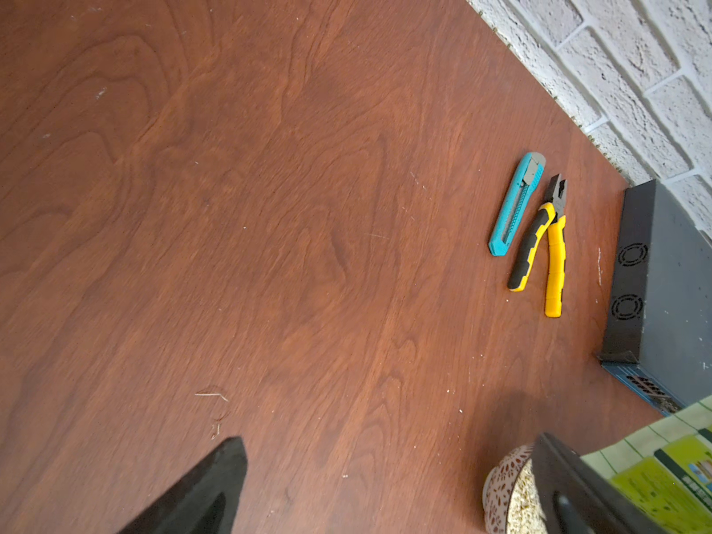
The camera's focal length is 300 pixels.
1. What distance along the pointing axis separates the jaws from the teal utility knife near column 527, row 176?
0.311 m along the approach axis.
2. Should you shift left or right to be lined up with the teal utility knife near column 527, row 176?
My answer: right.
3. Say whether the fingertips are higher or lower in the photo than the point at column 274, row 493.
The fingertips are higher in the photo.
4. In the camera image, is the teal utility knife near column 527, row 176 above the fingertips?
Yes.
